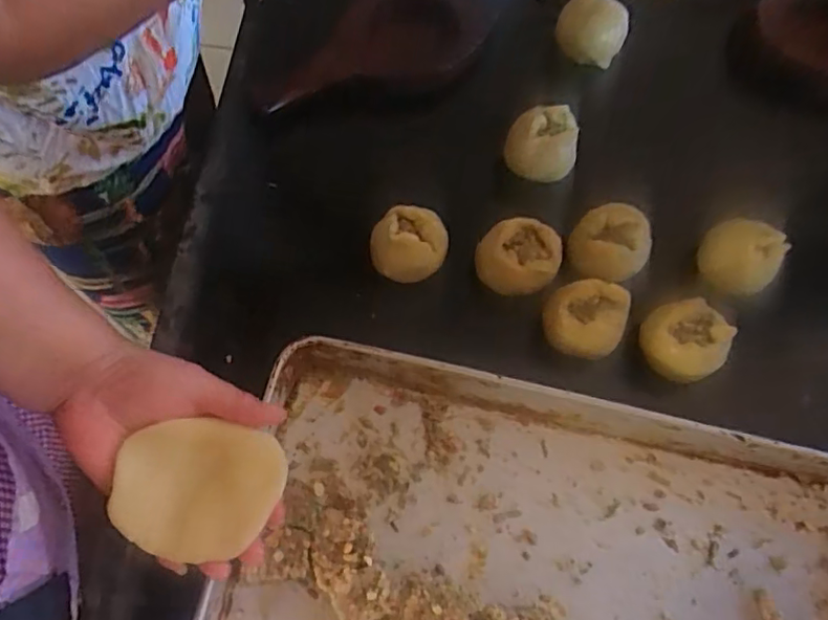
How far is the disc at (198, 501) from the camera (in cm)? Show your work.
Edges: (109, 492), (284, 492)
True span ≈ 11.0 cm
Span in the image = 284 − 109 = 175 px
Focal length ≈ 610 px
Depth = focal length × true span / span in the image = 610 × 11.0 / 175 = 38.3 cm
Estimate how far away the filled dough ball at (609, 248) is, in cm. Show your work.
Edges: (567, 243), (652, 243)
True span ≈ 8.4 cm
Span in the image = 652 − 567 = 85 px
Depth = focal length × true span / span in the image = 610 × 8.4 / 85 = 60.3 cm
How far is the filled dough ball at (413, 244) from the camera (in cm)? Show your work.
Edges: (369, 244), (448, 244)
True span ≈ 7.8 cm
Span in the image = 448 − 369 = 79 px
Depth = focal length × true span / span in the image = 610 × 7.8 / 79 = 60.2 cm
